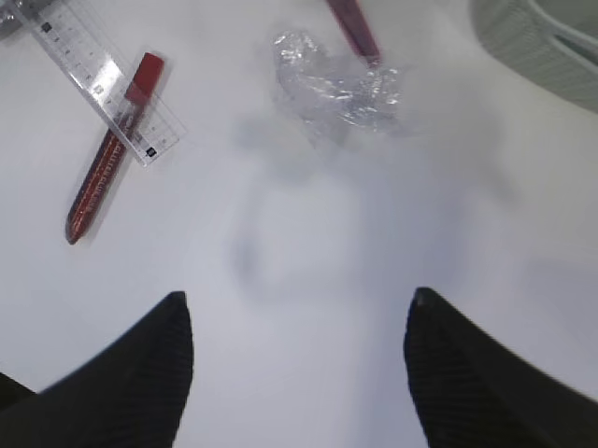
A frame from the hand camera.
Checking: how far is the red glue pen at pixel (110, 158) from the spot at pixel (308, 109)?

5.1 inches

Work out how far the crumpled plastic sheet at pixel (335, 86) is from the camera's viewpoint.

11.9 inches

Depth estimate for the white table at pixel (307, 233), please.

12.0 inches

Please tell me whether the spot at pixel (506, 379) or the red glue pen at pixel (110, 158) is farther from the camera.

The red glue pen at pixel (110, 158)

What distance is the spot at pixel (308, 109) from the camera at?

11.9 inches

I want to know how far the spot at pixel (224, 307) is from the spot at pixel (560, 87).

9.9 inches

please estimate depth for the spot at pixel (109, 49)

11.8 inches

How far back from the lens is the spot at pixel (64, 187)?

11.9 inches

